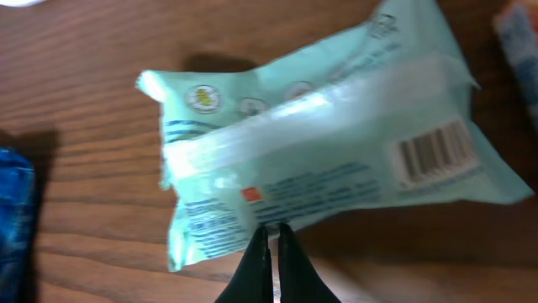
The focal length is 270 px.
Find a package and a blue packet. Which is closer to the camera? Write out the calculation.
Package: at (320, 135), depth ≈ 8.3 cm
Blue packet: at (18, 205), depth ≈ 14.4 cm
Depths: 8.3 < 14.4
Closer to the camera: package
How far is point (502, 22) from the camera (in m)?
0.10
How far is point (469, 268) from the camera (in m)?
0.10
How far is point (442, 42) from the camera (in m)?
0.08
